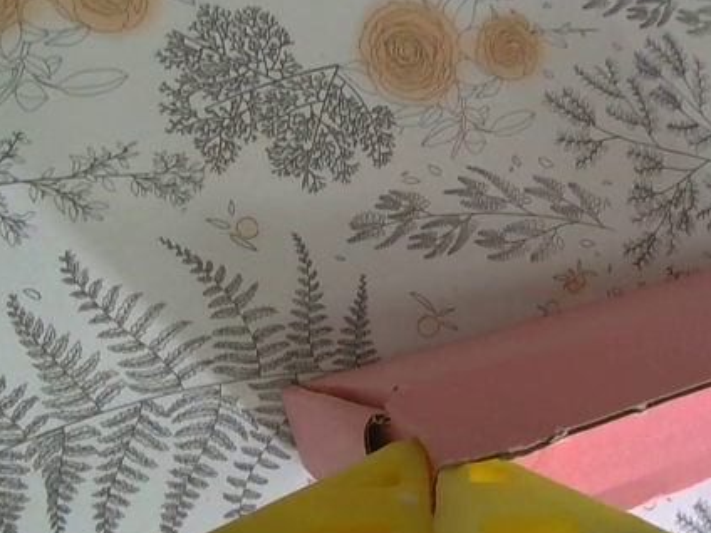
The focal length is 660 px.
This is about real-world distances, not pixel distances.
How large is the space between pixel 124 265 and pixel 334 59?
10.2 centimetres

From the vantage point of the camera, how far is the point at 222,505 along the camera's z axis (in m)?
0.221

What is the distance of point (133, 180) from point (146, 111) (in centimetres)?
2.4

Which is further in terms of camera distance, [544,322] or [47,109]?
[544,322]

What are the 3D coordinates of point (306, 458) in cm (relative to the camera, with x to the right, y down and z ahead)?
(-1.5, 6.1, 21.5)

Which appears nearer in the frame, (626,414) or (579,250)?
(626,414)

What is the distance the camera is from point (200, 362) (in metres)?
0.222

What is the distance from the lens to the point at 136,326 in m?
0.218

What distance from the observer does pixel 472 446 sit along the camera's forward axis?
8.8 centimetres

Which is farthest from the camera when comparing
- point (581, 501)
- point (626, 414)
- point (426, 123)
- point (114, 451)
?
point (426, 123)

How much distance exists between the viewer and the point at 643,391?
10.4 cm

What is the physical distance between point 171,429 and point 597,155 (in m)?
0.192

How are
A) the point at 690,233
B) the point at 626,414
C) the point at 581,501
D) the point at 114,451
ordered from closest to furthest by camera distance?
the point at 581,501 < the point at 626,414 < the point at 114,451 < the point at 690,233

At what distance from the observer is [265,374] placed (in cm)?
22.7

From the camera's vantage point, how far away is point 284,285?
230mm

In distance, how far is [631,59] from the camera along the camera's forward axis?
267 millimetres

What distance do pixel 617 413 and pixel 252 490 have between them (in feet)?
0.502

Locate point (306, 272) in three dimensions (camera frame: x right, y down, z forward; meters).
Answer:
(-0.017, 0.002, 0.232)

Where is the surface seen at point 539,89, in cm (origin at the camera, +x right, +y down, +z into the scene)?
(7.5, -7.2, 25.6)

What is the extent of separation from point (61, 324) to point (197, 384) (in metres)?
0.045

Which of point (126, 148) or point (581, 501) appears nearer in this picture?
point (581, 501)

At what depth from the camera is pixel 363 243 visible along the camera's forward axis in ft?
0.776
